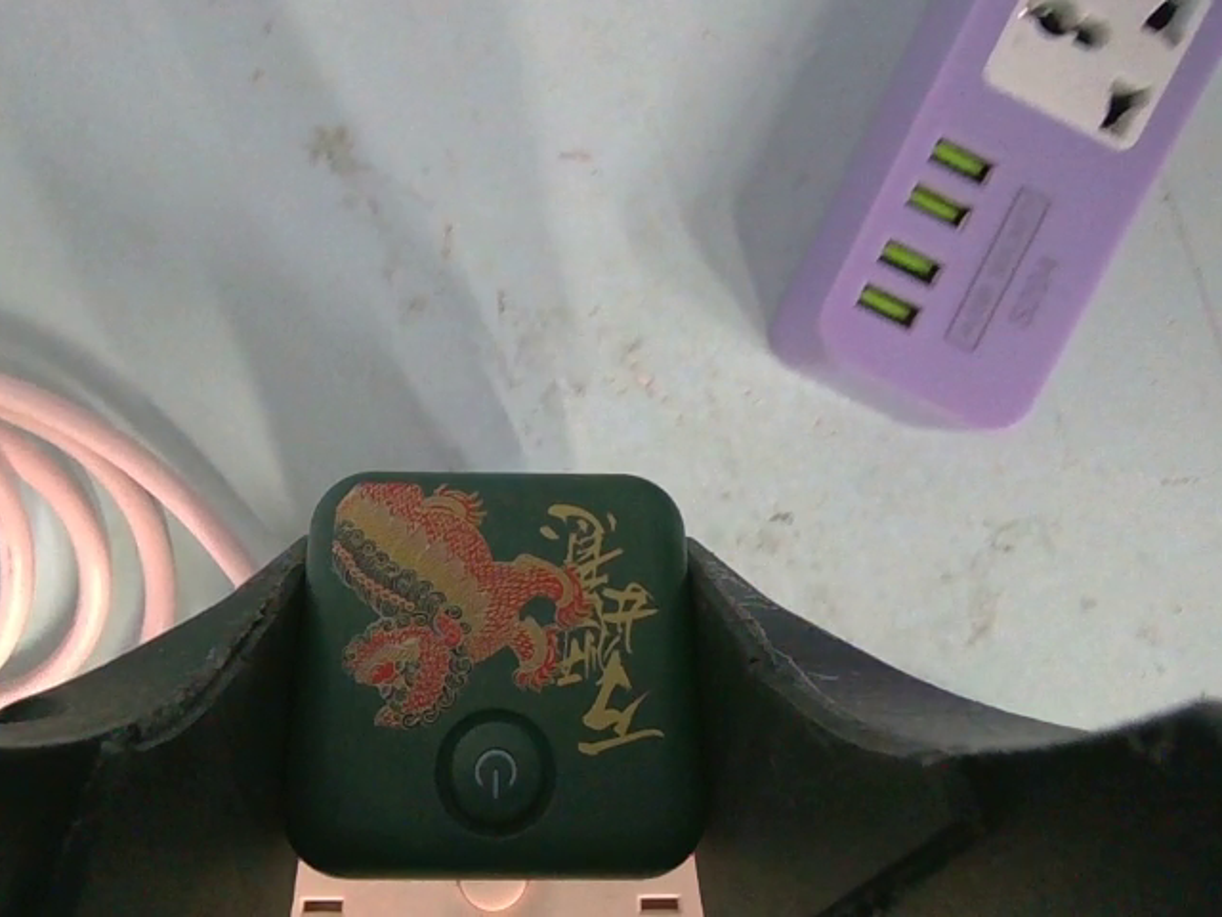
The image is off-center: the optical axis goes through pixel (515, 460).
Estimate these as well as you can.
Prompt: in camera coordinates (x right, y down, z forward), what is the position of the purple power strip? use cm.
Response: (8.3, -2.7, 16.4)

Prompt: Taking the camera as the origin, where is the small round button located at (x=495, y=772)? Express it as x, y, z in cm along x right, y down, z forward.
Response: (-0.3, 4.0, 10.4)

